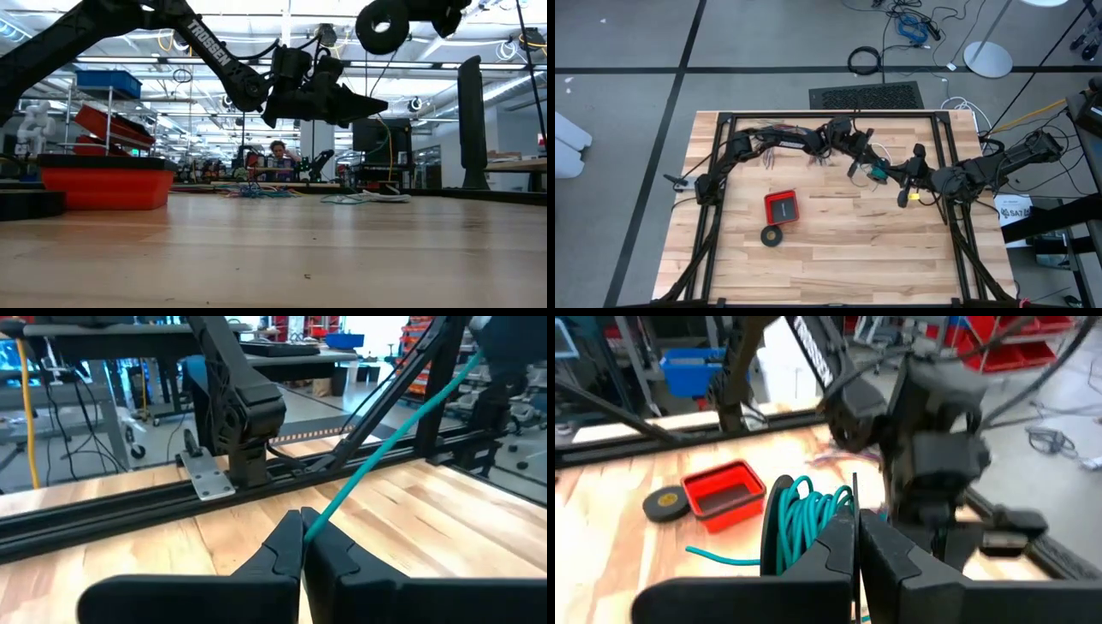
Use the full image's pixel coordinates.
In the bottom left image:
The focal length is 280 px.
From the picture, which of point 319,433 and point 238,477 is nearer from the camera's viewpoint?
point 238,477

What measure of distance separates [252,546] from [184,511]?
4.47 inches

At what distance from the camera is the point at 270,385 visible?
37.0 centimetres

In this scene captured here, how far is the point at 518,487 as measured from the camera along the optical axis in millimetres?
1865

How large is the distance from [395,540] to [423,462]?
26.4 centimetres

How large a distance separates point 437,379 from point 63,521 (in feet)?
2.020

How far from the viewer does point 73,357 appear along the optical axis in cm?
58.1

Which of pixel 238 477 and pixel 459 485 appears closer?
pixel 238 477

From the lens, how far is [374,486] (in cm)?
45.2

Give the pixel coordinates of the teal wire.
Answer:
(348, 488)

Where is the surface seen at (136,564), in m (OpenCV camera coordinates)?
(-0.152, 0.100, 0.300)

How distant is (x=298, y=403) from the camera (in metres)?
4.089

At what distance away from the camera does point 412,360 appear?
0.453 metres

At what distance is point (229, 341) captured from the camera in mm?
368

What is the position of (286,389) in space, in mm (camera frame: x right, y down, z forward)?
(189, -1432, 4802)

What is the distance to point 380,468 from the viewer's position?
506 millimetres

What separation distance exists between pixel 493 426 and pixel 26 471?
2964mm

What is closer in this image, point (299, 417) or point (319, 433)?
point (319, 433)
